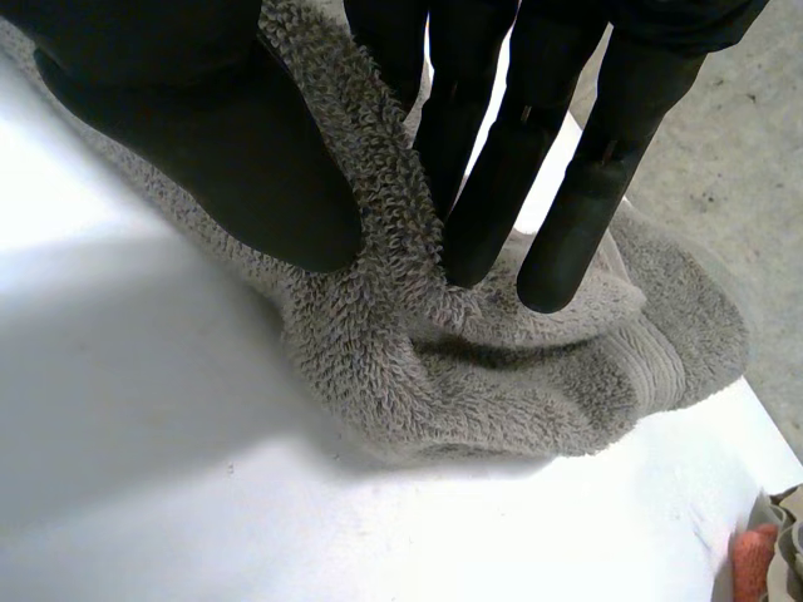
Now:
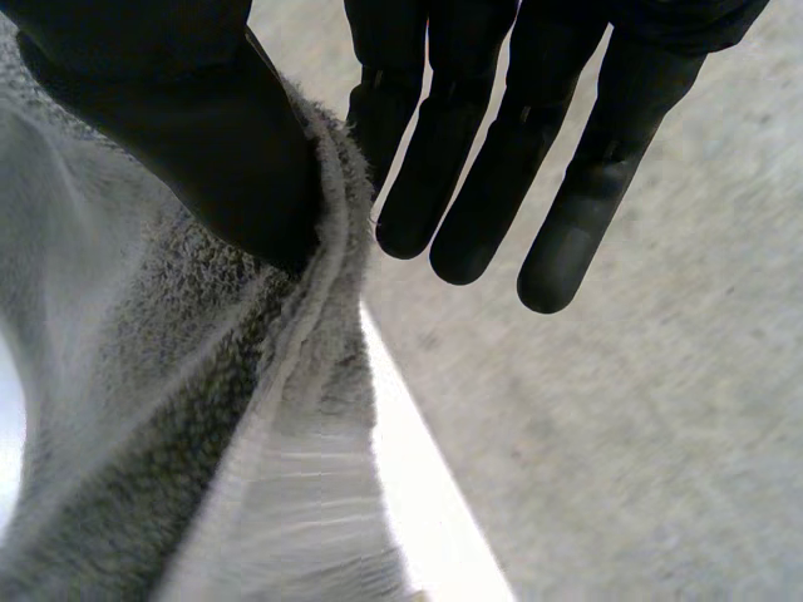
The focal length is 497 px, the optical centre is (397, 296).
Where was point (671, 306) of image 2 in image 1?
out of view
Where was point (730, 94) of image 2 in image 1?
out of view
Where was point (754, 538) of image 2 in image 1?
out of view
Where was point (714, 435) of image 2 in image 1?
out of view
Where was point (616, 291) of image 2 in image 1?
out of view
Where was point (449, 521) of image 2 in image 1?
[753, 413]
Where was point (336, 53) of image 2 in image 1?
out of view
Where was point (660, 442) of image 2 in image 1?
out of view
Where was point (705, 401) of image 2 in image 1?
out of view
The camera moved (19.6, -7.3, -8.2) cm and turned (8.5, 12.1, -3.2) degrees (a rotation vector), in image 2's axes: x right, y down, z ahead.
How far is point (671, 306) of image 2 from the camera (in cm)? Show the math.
Same point in image 1: out of view, so can't triangulate
Depth ≈ 61.3 cm
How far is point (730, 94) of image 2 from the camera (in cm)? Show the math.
Same point in image 1: out of view, so can't triangulate
Depth ≈ 58.2 cm
